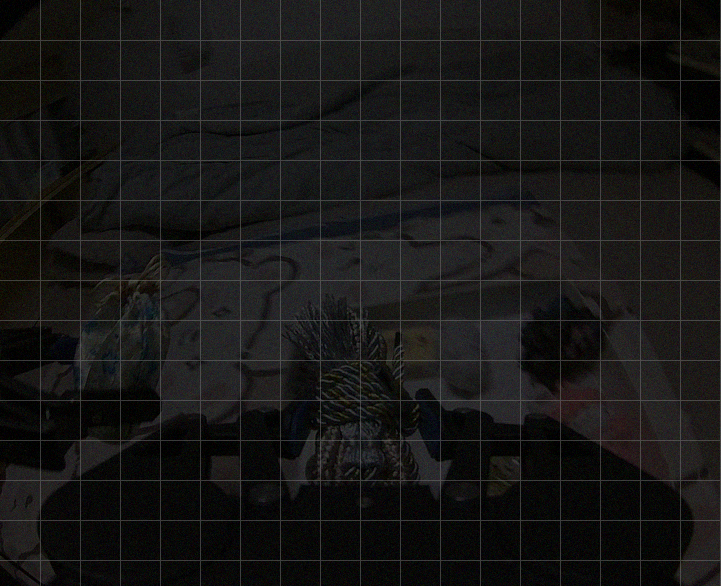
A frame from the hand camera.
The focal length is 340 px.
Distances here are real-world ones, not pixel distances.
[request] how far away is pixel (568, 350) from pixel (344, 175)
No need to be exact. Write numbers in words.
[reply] twenty-four inches
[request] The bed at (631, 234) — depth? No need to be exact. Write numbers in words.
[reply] eighteen inches
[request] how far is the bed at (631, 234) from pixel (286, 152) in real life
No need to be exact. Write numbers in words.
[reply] thirty-two inches
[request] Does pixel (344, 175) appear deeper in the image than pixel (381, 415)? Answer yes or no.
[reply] yes
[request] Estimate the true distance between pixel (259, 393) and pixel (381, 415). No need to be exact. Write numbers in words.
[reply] twelve inches
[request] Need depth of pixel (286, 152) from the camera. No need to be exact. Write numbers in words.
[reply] thirty-one inches
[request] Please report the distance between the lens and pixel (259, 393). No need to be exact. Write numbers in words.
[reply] fifteen inches
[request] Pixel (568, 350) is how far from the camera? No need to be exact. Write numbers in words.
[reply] eleven inches
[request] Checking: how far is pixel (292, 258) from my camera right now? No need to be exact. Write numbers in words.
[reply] twenty-two inches
